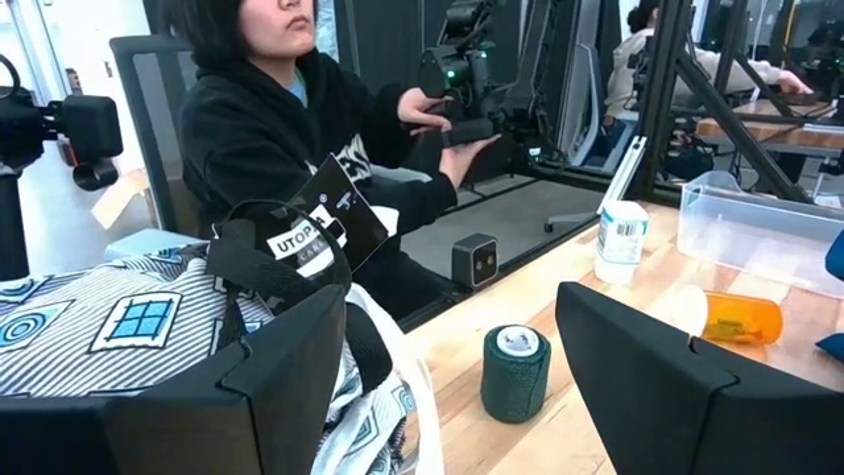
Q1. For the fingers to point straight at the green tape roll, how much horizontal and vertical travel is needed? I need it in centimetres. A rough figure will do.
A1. 5 to the right, then 12 down

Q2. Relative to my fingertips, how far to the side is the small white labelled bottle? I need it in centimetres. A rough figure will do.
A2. 20 to the right

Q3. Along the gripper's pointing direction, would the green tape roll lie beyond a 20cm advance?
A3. Nope

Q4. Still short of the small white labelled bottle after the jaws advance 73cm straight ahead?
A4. Nope

